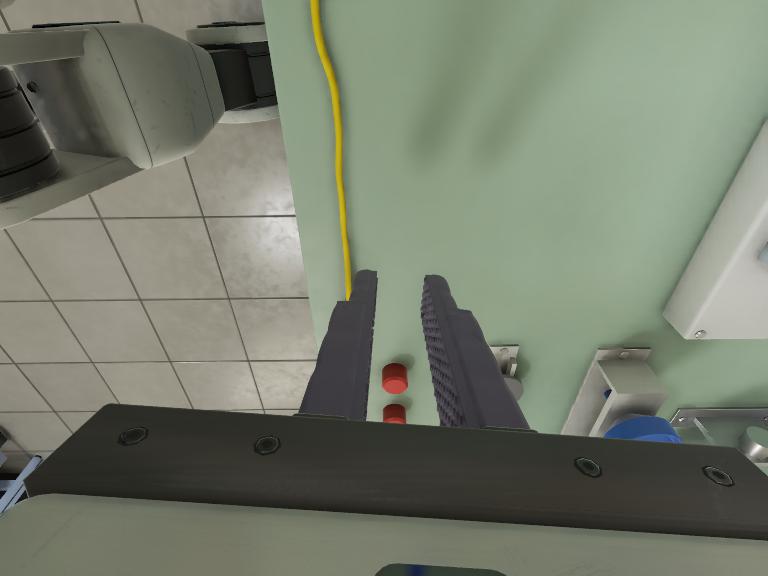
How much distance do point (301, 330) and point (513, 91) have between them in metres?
1.254

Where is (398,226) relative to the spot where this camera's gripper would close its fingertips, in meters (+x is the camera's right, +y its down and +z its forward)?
(0.001, -0.043, 0.043)

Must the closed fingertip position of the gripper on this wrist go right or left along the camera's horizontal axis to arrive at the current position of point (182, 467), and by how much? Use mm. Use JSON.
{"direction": "left", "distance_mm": 42}

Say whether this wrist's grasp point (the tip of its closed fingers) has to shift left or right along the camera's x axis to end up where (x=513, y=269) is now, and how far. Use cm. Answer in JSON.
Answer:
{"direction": "right", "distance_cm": 8.4}

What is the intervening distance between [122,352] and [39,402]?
1.804 ft

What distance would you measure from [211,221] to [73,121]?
2.633 feet

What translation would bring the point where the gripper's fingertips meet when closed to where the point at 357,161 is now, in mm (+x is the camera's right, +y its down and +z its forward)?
(-24, -78, 18)

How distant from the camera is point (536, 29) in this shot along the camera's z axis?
7.44 inches

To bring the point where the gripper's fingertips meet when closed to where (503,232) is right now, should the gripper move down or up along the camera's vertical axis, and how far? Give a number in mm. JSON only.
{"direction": "up", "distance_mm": 40}

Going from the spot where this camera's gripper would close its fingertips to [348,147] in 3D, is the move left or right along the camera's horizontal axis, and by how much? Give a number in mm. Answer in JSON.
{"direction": "left", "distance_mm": 29}

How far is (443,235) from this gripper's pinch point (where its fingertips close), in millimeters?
68

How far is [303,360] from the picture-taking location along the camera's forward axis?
146.7cm

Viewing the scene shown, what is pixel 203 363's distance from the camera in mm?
1474

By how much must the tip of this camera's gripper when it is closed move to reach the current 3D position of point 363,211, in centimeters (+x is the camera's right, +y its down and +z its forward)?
(-2.1, -5.2, 3.7)

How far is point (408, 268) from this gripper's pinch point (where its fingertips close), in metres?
0.066

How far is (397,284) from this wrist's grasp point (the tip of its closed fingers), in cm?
7.1

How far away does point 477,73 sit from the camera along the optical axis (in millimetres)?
200

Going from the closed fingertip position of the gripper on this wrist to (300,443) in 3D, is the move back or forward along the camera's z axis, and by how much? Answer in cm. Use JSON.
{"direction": "back", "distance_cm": 13.8}

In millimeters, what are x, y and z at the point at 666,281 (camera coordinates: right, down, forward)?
(206, -5, 278)

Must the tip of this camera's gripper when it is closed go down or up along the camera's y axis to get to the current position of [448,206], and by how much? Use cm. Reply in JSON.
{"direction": "up", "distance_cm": 5.5}
